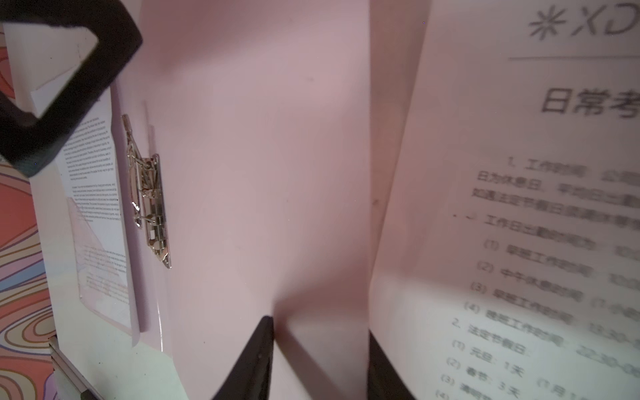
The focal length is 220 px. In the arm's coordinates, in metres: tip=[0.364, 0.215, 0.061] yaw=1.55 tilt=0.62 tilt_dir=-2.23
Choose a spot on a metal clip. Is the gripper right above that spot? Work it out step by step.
Metal clip: pixel (145, 182)
Going straight down, the gripper lands at: (343, 282)
Gap right in the picture: about -0.194 m
Gap up in the picture: about 0.054 m
Picture right, in the arm's axes = (cos(yaw), sin(yaw)) = (cos(1.55), sin(1.55)) = (0.021, 1.000)
Picture up, in the arm's axes = (-sin(yaw), cos(yaw)) = (-1.000, 0.021)
Move = gap right * picture right + gap up * picture up = -0.194 * (0.021, 1.000) + 0.054 * (-1.000, 0.021) = (-0.058, -0.193) m
New position = tip + move = (0.364, 0.215) + (-0.058, -0.193) = (0.306, 0.022) m
Length of the move = sqrt((-0.058)^2 + (-0.193)^2) = 0.202 m
Lined up (within 0.02 m)? 0.202 >= 0.02, so no
